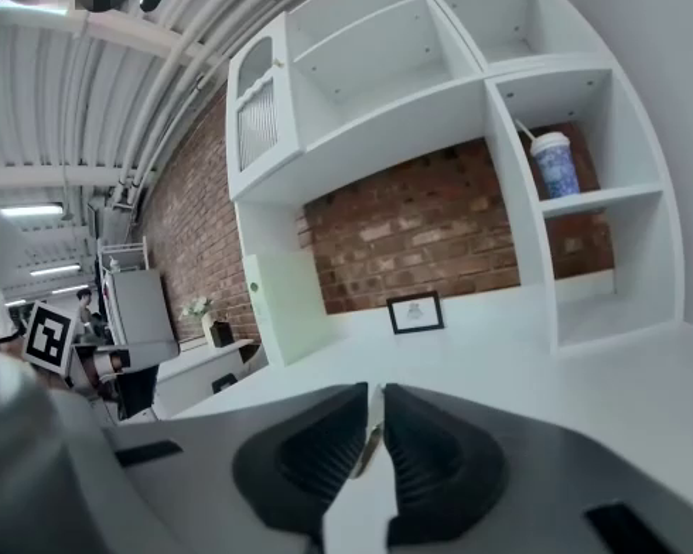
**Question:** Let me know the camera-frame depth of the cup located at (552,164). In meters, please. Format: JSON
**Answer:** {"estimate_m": 0.274}

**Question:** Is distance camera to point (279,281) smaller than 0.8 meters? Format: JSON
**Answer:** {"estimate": true}

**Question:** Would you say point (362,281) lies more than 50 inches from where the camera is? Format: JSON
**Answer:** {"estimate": false}

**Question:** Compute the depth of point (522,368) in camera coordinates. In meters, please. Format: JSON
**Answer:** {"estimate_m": 0.260}

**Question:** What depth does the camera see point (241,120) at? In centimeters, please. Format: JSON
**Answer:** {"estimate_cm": 56.8}

